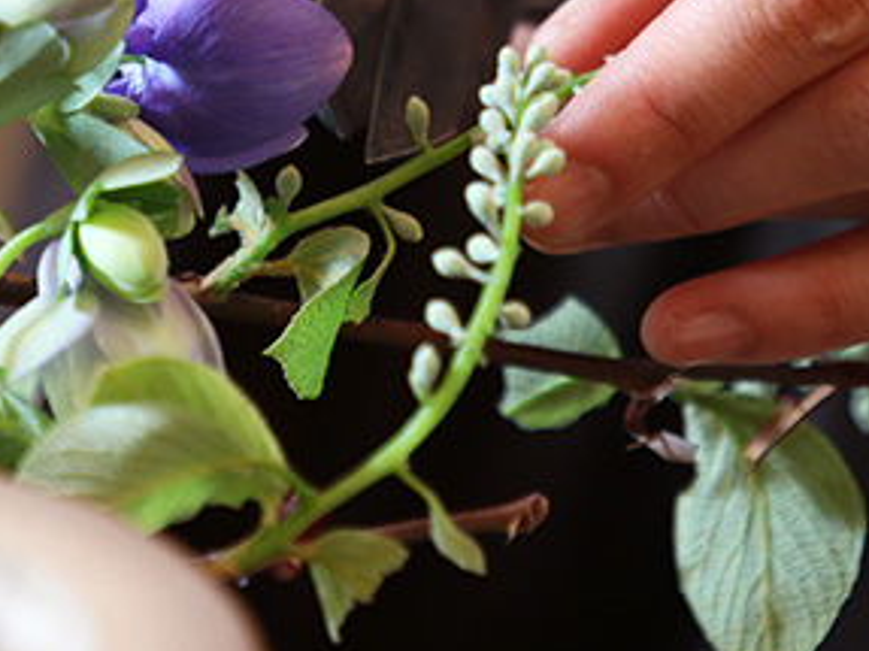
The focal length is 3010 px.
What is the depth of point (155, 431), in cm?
39.8
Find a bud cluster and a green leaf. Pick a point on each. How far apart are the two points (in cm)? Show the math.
Bud cluster: pixel (495, 189), depth ≈ 42.8 cm
Green leaf: pixel (152, 464), depth ≈ 40.0 cm
Difference in the image plane ≈ 6.0 cm
Depth difference = 42.8 - 40.0 = 2.8 cm
Straight-line distance = √(difference in the image plane² + depth difference²) = √(6.0² + 2.8²) = 6.6 cm
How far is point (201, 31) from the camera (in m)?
0.463
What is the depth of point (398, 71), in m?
0.576
